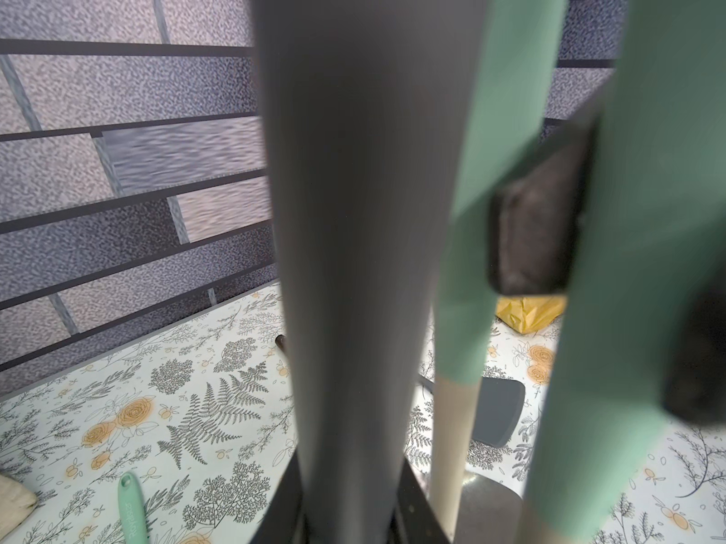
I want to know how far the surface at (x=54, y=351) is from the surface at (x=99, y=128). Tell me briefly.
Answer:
About 32.1 cm apart.
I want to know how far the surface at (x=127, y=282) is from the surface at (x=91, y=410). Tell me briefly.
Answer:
About 18.2 cm apart.
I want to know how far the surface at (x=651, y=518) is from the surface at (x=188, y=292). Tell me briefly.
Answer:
About 68.1 cm apart.
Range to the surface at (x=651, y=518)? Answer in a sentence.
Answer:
It's 32.8 cm away.
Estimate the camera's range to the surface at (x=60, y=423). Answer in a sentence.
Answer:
The surface at (x=60, y=423) sits about 36.2 cm away.
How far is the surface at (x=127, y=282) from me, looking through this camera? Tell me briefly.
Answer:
47.0 cm from the camera.
